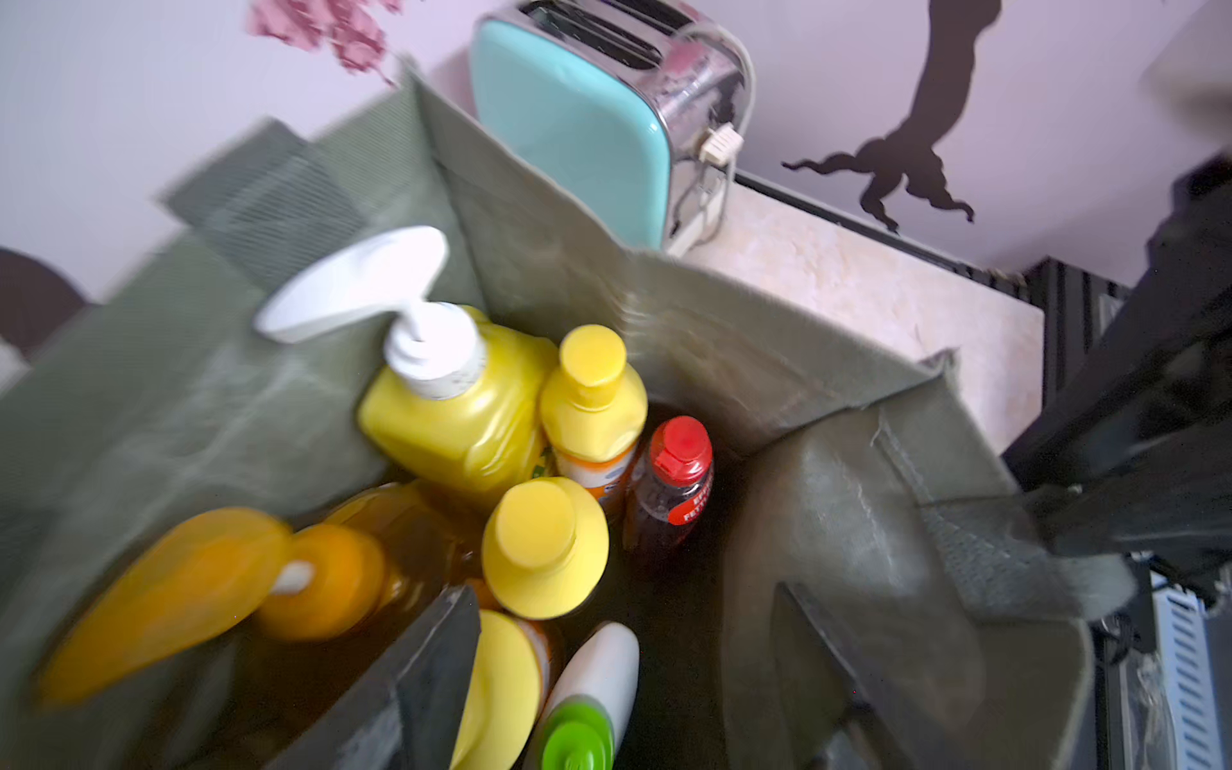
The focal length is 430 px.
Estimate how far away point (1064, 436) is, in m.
0.13
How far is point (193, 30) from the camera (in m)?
0.31
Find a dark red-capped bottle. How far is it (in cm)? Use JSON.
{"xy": [674, 471], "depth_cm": 20.4}
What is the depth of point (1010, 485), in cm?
12.8
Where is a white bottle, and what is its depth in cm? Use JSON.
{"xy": [579, 731], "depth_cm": 15.8}
